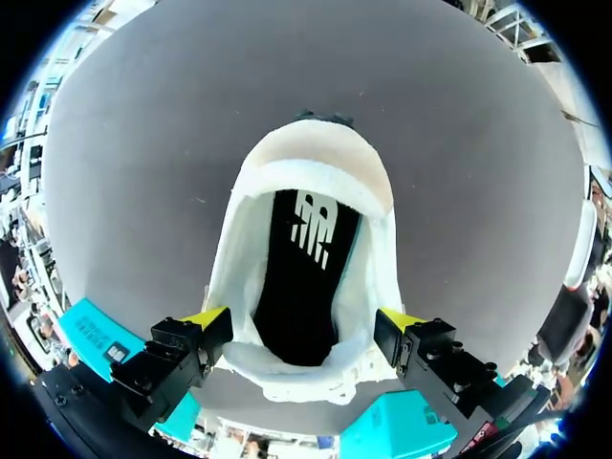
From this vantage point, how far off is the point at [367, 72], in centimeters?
about 13.0 centimeters

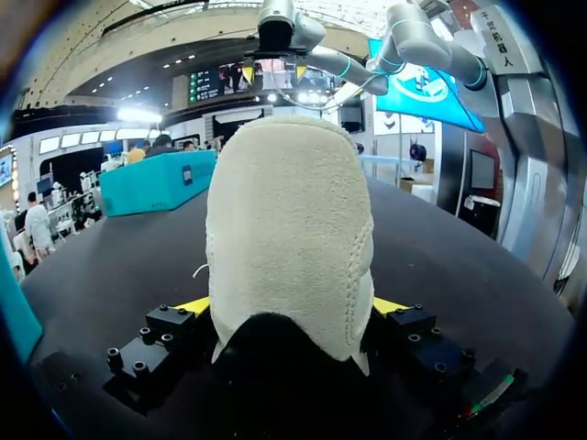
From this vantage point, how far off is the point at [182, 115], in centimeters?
about 500.3 centimeters

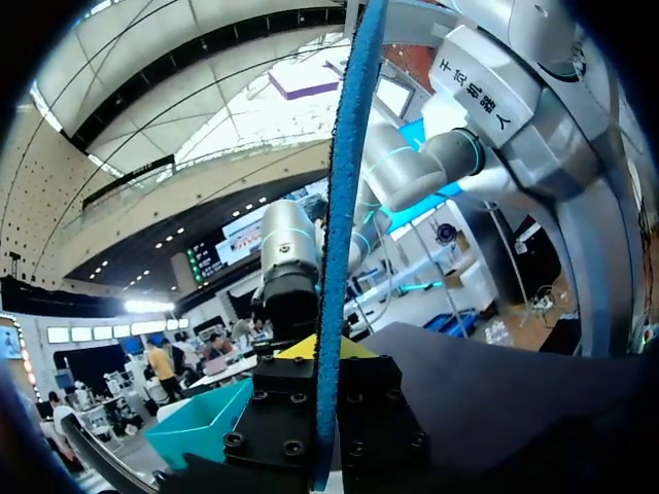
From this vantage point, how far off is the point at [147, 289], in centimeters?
about 539.9 centimeters

